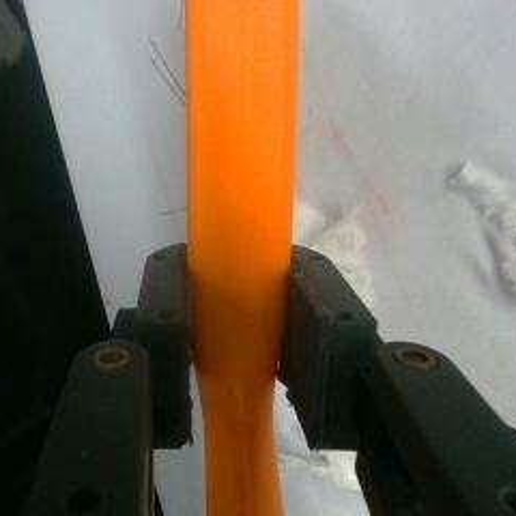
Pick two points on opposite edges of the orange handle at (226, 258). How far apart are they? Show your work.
Real size ≈ 2.0 cm
Endpoints: (190, 258), (289, 258)
Size in pixels = 289 − 190 = 99 px
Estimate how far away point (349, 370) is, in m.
0.08
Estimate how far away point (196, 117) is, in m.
0.09
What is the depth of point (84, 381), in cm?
6.6
